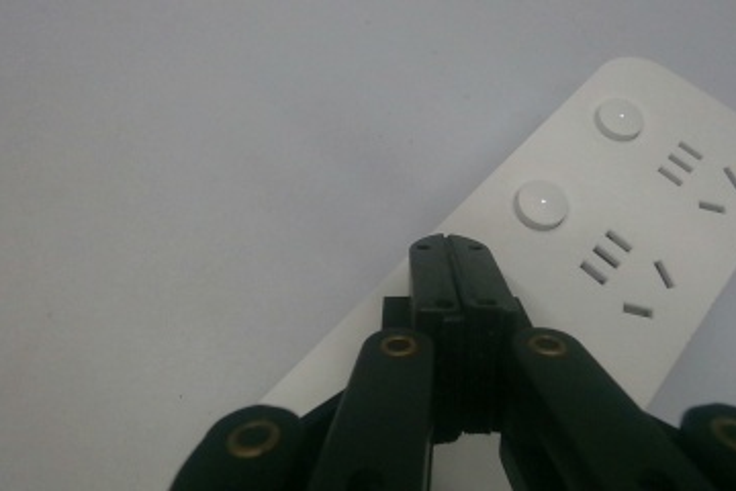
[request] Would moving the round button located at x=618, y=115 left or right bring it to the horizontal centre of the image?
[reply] left
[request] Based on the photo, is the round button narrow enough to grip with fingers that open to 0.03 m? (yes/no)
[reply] yes
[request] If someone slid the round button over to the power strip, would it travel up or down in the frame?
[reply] down
